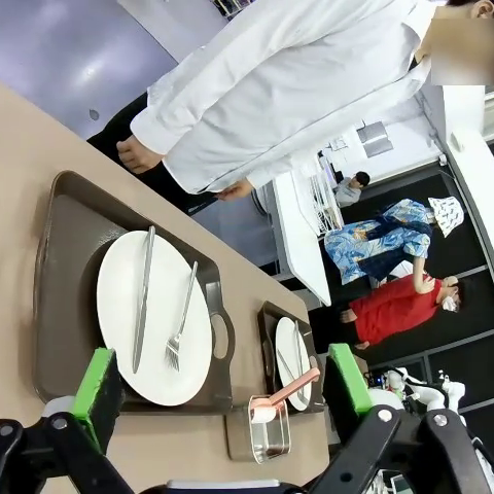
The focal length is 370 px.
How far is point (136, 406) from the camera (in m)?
0.45
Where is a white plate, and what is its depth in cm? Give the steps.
Position in the image: (167, 386)
Edges: (132, 231), (175, 404)
Size in pixels = sqrt((175 - 132)**2 + (404 - 231)**2) = 178 px
Actual size ~ 25.1 cm
Depth = focal length * actual size / size in pixels = 370 * 25.1 / 178 = 52.2 cm
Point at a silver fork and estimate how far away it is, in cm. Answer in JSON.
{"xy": [173, 342], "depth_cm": 54.5}
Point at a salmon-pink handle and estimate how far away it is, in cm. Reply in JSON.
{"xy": [313, 375], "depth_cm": 63.9}
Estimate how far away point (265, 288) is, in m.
0.99
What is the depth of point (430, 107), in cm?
401.2
